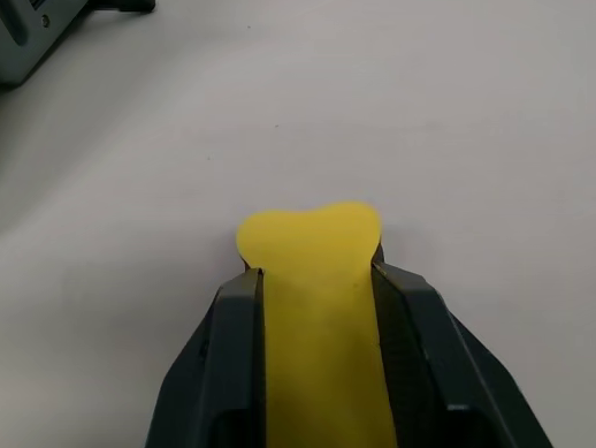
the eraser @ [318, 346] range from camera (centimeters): 9.0
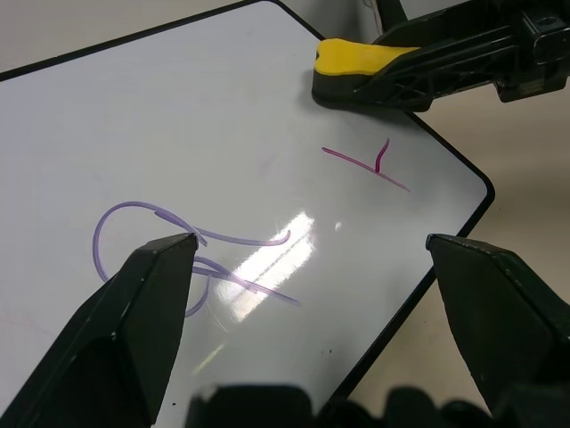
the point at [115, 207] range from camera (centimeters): 14.4
